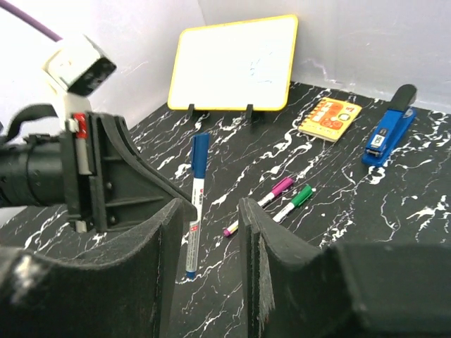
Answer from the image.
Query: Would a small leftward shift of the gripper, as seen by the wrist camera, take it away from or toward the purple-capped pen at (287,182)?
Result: Away from
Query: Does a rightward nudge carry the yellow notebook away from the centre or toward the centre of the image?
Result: Away from the centre
